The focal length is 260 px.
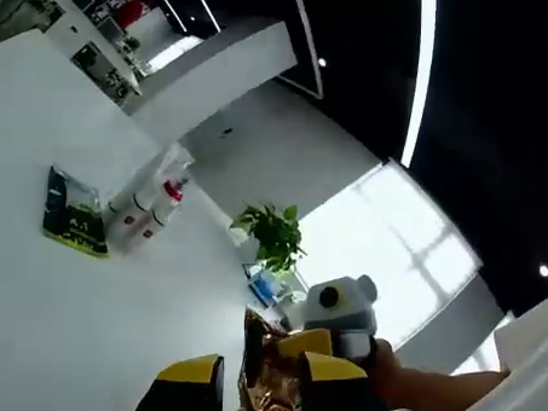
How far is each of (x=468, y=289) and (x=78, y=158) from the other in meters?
3.037

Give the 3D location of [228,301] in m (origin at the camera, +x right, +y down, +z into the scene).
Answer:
(-0.125, 0.261, 0.655)

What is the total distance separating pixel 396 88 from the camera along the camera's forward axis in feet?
7.504

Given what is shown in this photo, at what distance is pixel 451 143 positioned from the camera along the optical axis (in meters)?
2.016

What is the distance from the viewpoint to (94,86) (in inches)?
28.96

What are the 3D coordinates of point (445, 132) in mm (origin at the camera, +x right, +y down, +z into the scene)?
(1659, -763, 2002)

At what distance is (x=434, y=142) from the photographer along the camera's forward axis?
2212mm

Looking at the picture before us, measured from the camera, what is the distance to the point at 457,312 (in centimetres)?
192.4

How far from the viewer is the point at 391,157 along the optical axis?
2834mm

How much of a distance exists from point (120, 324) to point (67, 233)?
0.449ft

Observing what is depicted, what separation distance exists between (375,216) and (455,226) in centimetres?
97.1

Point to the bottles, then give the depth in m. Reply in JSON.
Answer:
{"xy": [150, 209], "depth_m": 0.364}

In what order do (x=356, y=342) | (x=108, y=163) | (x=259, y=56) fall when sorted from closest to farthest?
(x=356, y=342), (x=108, y=163), (x=259, y=56)

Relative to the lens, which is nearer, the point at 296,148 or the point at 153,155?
the point at 153,155

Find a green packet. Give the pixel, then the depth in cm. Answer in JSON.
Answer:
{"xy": [75, 214], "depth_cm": 28.4}

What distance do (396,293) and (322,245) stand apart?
3.024ft

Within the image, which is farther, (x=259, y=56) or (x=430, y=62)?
(x=259, y=56)

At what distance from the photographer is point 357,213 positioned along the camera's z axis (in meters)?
2.683

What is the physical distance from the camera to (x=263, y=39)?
2475mm
